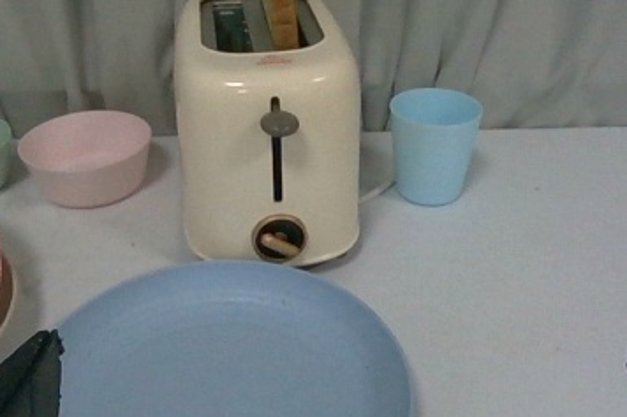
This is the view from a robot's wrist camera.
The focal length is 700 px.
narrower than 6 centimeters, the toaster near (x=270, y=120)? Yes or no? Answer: no
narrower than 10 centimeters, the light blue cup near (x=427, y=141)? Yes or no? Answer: yes
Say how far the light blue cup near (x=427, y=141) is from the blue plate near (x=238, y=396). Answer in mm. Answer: around 271 millimeters
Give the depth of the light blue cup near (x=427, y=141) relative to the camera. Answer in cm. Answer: around 57.9 centimeters
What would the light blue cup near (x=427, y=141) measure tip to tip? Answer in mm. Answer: around 105 millimeters
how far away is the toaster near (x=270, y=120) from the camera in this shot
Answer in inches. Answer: around 17.7 inches
